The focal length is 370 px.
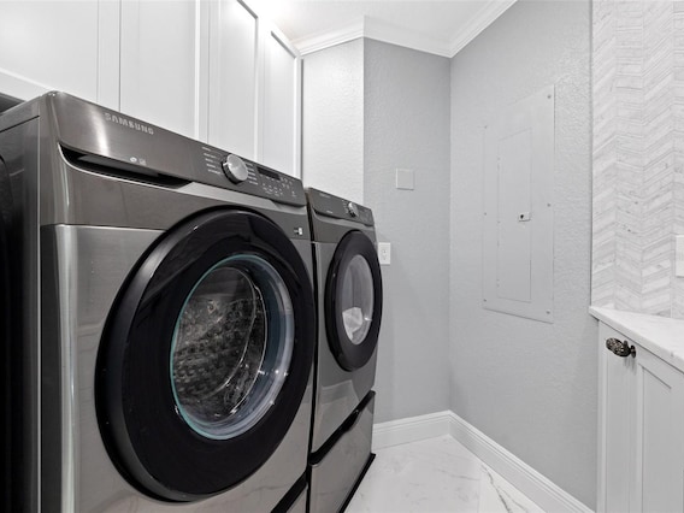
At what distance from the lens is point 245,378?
966 mm

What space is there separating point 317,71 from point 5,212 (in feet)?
6.01

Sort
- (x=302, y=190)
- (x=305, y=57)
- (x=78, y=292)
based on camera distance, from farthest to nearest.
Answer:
1. (x=305, y=57)
2. (x=302, y=190)
3. (x=78, y=292)

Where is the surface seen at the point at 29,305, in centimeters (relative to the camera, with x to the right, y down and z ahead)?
(-50, 8, 57)

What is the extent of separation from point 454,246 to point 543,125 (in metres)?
0.78

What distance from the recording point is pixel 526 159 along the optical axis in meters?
1.67

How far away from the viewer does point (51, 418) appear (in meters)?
0.55

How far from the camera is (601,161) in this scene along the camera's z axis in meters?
1.35

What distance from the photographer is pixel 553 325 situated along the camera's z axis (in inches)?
61.1

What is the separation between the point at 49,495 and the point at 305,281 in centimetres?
67

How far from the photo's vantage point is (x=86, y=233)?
1.81 feet

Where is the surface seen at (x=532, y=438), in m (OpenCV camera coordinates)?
(0.84, 0.81, 1.64)

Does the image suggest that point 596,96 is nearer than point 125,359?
No

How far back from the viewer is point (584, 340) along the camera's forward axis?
1.43m

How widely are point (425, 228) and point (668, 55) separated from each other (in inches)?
47.0

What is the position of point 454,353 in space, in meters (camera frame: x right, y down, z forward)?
(0.65, 0.56, 2.15)

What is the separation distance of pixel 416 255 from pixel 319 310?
1.04 m

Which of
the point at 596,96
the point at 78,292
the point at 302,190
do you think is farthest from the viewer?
the point at 596,96

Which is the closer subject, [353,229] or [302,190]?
[302,190]

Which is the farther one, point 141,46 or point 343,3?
point 343,3

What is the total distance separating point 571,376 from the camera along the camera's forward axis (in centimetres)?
147

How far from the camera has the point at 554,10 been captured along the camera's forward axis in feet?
5.03

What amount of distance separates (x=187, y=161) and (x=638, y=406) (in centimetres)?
129
